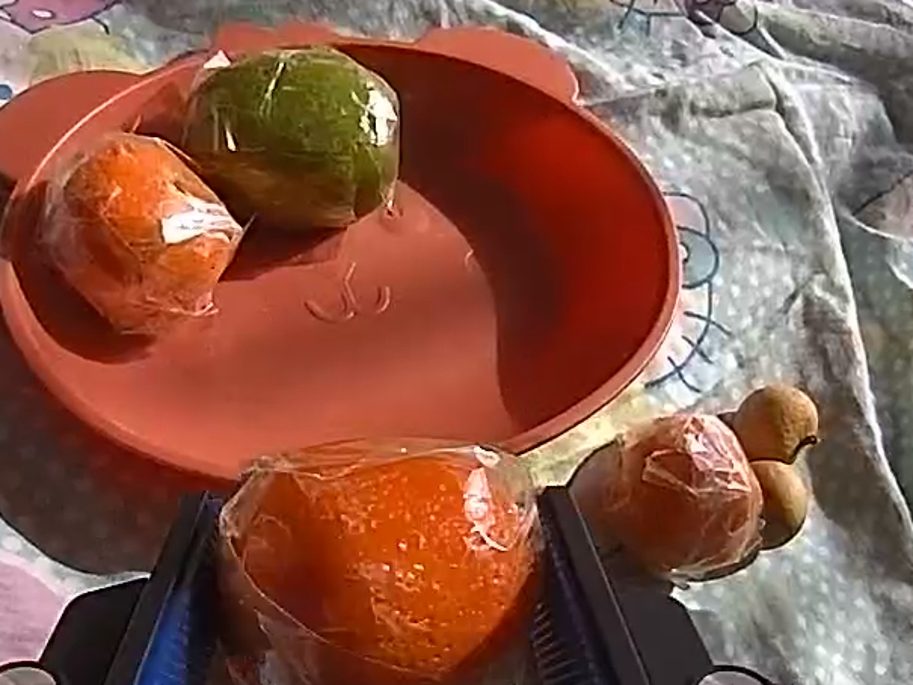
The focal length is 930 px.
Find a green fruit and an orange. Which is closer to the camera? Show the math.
Green fruit: at (292, 132), depth ≈ 21.2 cm
Orange: at (141, 234), depth ≈ 18.6 cm
Depths: 18.6 < 21.2
Closer: orange
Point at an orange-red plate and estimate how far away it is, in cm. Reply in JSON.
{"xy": [509, 294], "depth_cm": 23.3}
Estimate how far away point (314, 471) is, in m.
0.10
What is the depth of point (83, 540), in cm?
17.2
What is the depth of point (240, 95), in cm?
21.5
